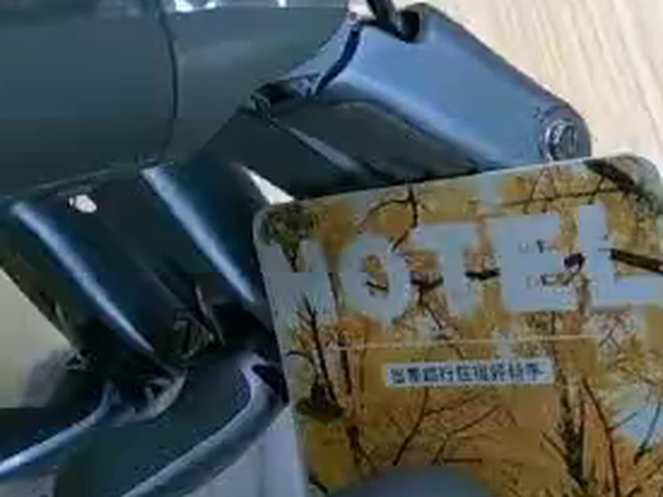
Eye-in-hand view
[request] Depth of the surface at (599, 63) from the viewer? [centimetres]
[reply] 24 centimetres, roughly.
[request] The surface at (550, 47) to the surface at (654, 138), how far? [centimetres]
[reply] Estimated: 3 centimetres.
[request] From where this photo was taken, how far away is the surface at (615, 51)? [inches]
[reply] It's roughly 10 inches from the lens.
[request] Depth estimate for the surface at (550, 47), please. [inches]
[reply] I'd say 9 inches.
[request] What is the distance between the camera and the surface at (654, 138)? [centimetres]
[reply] About 24 centimetres from the camera.
